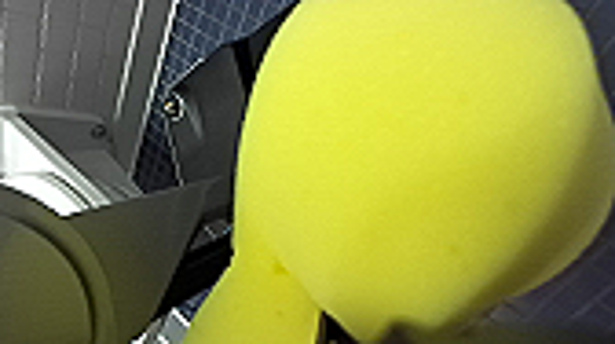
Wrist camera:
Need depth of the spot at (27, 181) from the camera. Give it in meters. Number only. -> 0.684
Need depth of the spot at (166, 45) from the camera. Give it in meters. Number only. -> 1.054
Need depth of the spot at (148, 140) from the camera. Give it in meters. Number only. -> 1.186
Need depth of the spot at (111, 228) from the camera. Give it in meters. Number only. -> 0.167
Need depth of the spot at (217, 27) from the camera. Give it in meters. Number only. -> 0.937
